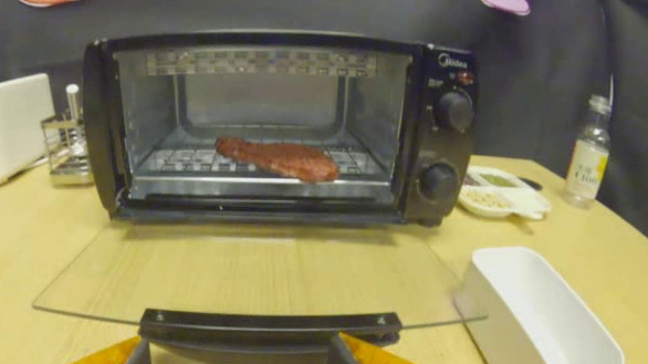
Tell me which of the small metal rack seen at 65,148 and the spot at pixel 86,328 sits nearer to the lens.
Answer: spot at pixel 86,328
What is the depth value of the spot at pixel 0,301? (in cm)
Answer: 16.5
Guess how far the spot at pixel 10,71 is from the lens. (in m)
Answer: 0.486
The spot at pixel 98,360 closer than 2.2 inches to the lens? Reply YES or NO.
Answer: NO
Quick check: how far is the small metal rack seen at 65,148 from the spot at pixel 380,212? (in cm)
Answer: 46.6
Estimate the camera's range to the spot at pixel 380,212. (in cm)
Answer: 32.9
